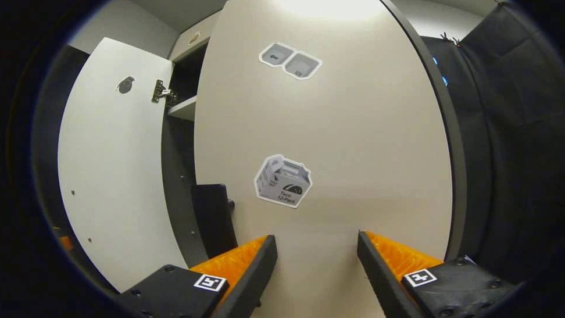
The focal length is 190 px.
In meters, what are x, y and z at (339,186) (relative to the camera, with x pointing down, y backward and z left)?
(0.026, -0.146, -0.046)

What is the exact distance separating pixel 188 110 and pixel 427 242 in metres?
0.481

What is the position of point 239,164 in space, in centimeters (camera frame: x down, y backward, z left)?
(0.6, -17.0, 4.1)

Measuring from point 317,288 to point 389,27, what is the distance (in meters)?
0.342

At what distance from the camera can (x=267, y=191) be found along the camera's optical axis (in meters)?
0.161

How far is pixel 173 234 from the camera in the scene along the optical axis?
1.087ft

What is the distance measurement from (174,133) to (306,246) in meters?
0.398

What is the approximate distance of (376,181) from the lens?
13.8 centimetres

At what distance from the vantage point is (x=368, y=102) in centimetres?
14.3

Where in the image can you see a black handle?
(213,217)

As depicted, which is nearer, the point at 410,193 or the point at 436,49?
the point at 410,193

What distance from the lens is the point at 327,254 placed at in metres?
0.145

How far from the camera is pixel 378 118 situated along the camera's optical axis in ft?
0.461

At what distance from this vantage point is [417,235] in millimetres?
122

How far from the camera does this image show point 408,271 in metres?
0.066

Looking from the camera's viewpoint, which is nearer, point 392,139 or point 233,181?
point 392,139

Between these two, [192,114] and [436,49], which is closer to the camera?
[192,114]

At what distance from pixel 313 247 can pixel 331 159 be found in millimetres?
93
